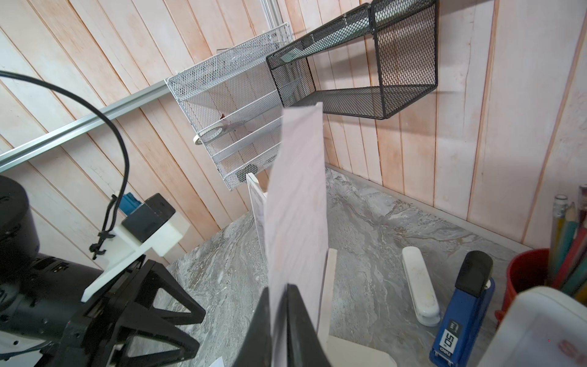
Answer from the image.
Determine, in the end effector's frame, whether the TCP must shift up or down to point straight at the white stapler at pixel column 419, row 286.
down
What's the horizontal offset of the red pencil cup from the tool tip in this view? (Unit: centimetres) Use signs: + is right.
27.2
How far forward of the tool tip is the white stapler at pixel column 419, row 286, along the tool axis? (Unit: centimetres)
15.0
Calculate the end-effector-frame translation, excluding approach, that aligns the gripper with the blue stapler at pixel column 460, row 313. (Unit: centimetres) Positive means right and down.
22.8, 17.0
